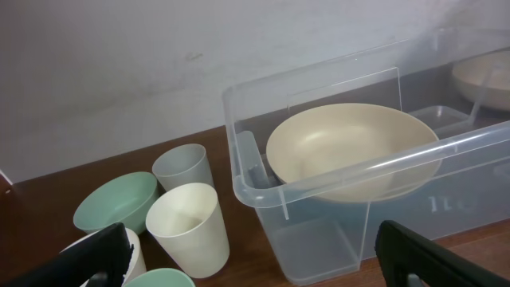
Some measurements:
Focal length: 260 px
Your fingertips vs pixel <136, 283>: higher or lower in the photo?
higher
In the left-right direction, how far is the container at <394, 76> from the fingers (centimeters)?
right: 23.1
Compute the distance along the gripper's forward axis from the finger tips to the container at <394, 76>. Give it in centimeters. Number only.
36.7
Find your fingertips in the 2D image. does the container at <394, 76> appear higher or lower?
higher
